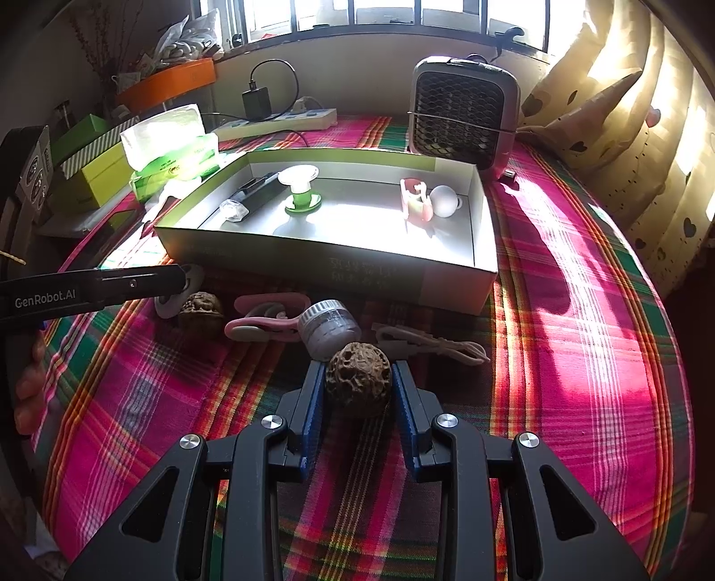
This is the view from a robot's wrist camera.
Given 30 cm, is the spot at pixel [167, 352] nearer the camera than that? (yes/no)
yes
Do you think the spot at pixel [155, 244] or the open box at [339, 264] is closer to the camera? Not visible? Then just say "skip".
the open box at [339, 264]
